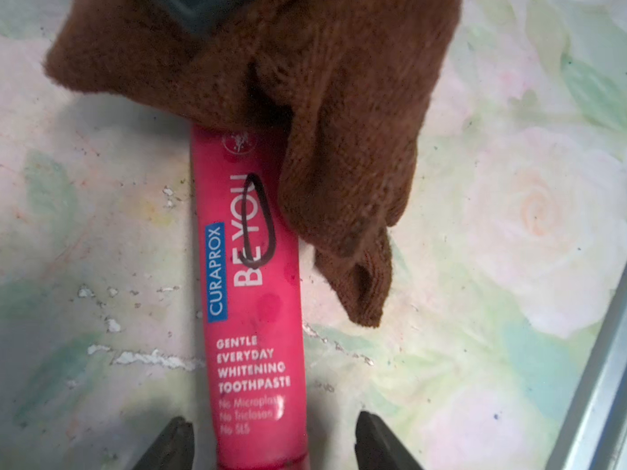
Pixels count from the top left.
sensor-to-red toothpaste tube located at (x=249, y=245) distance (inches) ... 3.6
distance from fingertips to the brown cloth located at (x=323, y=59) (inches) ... 3.7
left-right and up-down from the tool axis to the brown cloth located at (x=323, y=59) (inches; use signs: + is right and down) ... (0.4, -3.6)
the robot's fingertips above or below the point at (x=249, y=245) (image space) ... below
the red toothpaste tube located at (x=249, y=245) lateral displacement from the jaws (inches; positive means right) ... -0.3
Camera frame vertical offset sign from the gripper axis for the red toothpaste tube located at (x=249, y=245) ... up
